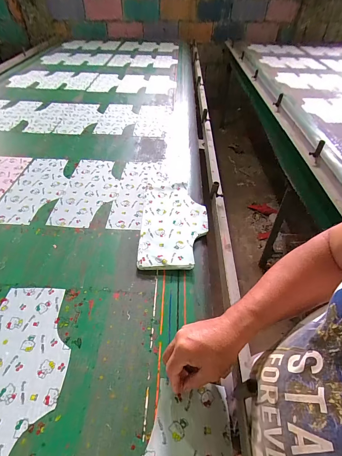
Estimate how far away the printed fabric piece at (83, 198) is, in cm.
79.4
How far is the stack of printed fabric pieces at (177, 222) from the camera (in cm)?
68.6
